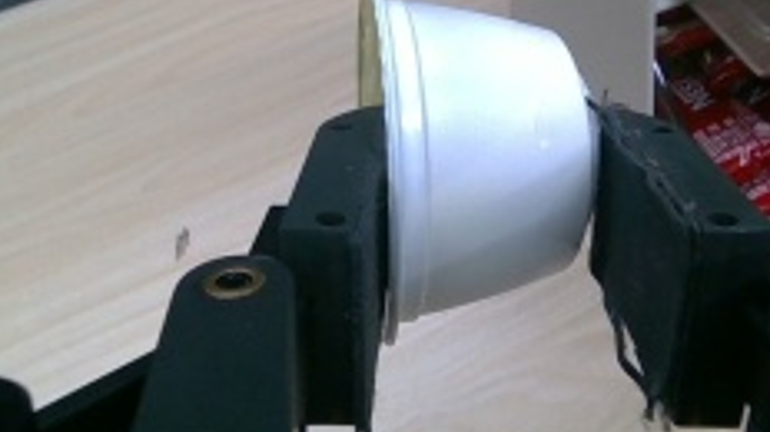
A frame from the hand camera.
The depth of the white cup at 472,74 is 9.7 cm.
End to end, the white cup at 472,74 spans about 4.1 cm.
